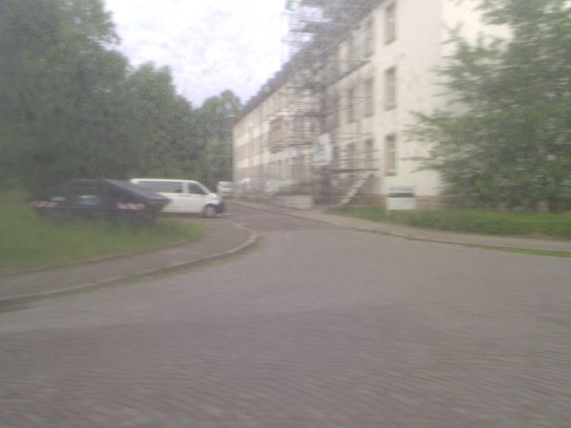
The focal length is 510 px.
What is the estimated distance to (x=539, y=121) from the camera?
16.4 meters

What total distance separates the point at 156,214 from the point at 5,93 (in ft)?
56.3

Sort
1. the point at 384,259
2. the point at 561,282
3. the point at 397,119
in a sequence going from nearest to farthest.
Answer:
the point at 561,282 < the point at 384,259 < the point at 397,119

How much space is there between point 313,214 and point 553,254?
16.2 meters

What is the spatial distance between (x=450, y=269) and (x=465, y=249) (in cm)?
469

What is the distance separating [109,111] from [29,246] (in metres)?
32.2

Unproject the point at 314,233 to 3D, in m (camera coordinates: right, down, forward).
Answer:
(0.97, 0.63, 17.72)

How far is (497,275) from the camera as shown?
9162mm

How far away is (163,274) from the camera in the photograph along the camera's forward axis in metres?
9.94

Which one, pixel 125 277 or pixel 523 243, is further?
pixel 523 243

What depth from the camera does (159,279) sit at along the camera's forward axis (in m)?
9.32

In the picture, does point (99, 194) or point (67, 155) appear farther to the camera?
point (67, 155)

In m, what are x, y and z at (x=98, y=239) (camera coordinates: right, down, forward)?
(-4.41, 0.57, 12.04)

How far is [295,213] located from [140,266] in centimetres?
2083

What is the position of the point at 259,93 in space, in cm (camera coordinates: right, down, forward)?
(-355, -1603, 7005)

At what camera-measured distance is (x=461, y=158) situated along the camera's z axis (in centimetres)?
1888

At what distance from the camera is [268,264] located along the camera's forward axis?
34.5 ft

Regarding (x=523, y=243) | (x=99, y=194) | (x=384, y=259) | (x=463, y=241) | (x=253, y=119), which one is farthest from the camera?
(x=253, y=119)

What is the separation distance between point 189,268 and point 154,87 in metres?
48.7

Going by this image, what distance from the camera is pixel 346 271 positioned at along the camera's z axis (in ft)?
31.1

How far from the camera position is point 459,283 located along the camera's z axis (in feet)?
27.3

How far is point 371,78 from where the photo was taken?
30120 mm

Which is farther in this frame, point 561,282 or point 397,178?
point 397,178
